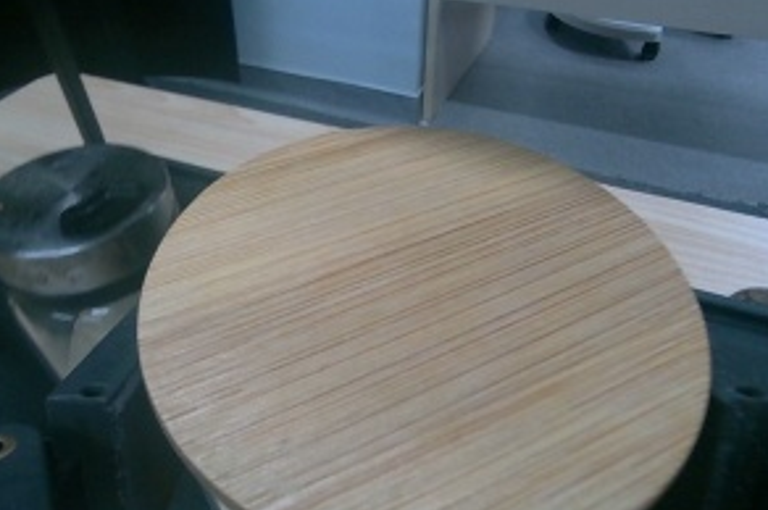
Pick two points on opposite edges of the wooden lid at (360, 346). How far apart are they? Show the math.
Physical size: about 6.6 cm
Endpoints: (141, 328), (709, 376)
Size in pixels = sqrt((709 - 141)^2 + (376 - 328)^2) = 570 px
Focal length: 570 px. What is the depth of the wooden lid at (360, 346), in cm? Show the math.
Depth = focal length * physical size / size in pixels = 570 * 6.6 / 570 = 6.6 cm
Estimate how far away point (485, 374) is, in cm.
6.4
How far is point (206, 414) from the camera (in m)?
0.060
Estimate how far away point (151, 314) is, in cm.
6.9
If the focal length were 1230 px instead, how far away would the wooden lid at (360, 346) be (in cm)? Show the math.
Depth = focal length * physical size / size in pixels = 1230 * 6.6 / 570 = 14.2 cm
